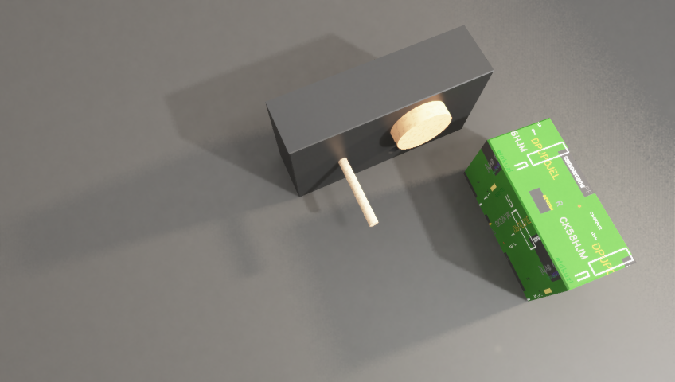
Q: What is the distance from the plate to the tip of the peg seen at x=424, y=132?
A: 0.009 m.
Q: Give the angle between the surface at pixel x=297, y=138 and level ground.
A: 0°.
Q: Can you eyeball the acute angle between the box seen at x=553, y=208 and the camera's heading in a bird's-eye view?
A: 21°.
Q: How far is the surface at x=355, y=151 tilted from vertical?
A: 0°.
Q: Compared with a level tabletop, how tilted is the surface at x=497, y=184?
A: 90°.
